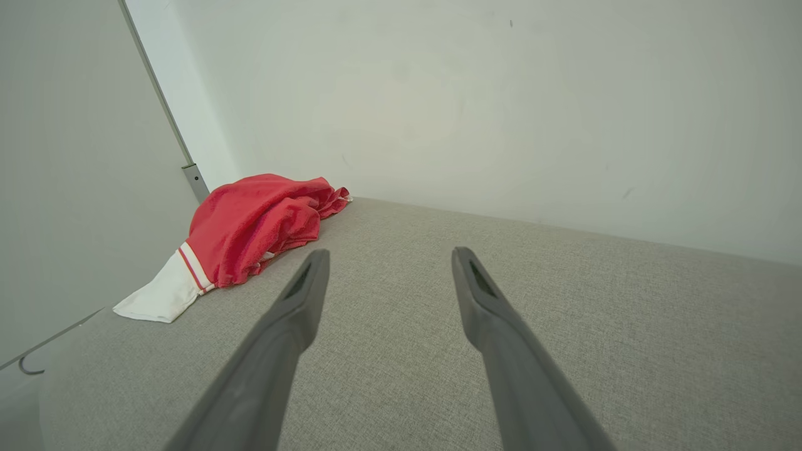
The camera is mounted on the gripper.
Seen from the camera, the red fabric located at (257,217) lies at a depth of 39.5 cm.
